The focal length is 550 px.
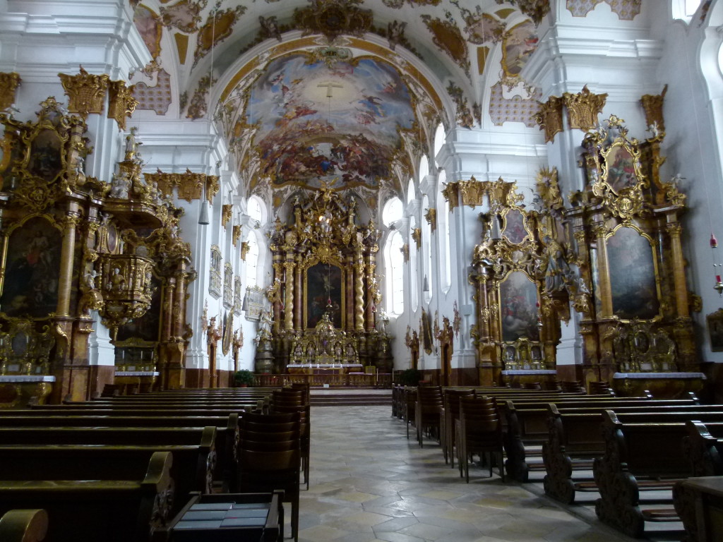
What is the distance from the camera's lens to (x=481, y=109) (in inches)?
633

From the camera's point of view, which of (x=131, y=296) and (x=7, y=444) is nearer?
(x=7, y=444)

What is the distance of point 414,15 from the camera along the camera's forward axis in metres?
15.5

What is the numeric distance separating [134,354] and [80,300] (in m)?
5.40

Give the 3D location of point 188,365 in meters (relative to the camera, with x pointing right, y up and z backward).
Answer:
(-4.46, -2.45, -14.27)

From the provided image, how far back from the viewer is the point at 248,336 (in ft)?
79.3

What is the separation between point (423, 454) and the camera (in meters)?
7.67

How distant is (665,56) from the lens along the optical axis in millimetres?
10766

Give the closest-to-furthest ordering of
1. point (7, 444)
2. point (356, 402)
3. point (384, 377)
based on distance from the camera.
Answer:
1. point (7, 444)
2. point (356, 402)
3. point (384, 377)

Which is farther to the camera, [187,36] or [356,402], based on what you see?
[356,402]

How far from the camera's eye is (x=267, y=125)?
69.5 feet

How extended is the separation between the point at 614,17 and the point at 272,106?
12241 mm

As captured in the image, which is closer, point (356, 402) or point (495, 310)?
point (495, 310)

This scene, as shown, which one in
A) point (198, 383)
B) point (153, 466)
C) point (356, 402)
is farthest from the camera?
point (356, 402)

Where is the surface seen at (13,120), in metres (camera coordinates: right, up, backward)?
(-5.77, 2.50, -9.16)

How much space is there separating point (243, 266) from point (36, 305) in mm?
15018

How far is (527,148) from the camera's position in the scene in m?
16.4

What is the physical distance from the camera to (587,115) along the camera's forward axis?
407 inches

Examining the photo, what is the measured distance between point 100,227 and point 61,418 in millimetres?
5782

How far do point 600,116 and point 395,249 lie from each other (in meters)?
17.5

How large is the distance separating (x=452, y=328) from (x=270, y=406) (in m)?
9.81

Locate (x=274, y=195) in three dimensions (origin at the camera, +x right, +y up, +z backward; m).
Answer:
(-4.37, 3.77, -27.70)

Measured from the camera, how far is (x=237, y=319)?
21.5 m
